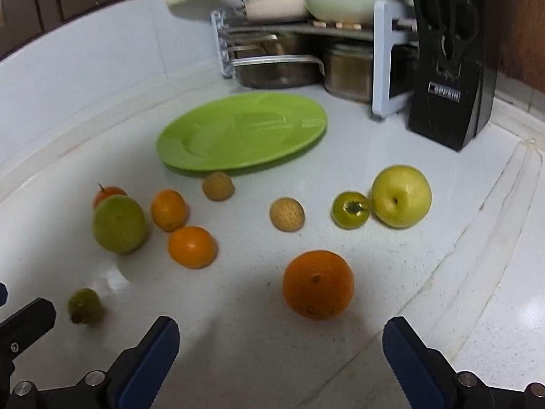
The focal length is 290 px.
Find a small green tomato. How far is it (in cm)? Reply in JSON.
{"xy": [350, 210], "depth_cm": 20.8}
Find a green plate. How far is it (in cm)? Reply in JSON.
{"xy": [244, 130], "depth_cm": 35.6}
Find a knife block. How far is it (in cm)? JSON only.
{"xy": [451, 105], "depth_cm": 27.1}
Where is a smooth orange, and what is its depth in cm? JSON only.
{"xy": [169, 210], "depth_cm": 22.8}
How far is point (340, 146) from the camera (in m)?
0.315
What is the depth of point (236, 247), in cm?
22.3
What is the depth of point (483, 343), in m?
0.144
